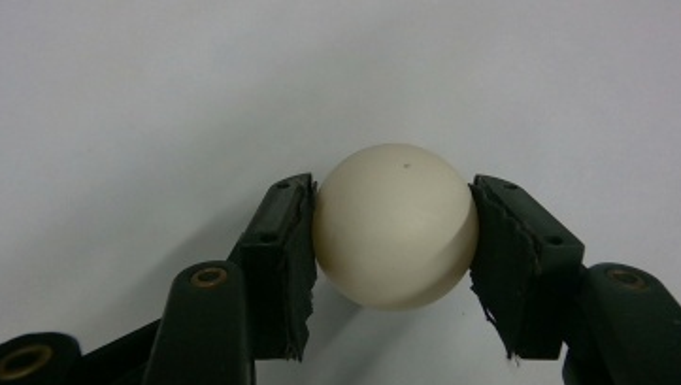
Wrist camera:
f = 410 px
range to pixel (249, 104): 15.7 cm
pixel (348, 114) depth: 15.8 cm
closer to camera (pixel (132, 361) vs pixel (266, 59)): Pixel (132, 361)
